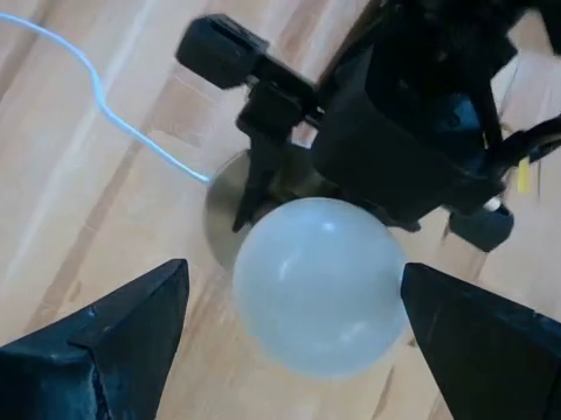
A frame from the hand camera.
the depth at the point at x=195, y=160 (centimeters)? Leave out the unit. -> 29.8
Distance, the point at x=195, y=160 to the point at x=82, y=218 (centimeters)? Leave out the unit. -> 9.7
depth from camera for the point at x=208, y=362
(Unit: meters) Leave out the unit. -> 0.280
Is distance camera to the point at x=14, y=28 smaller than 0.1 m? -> No
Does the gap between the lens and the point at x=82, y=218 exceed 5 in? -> Yes
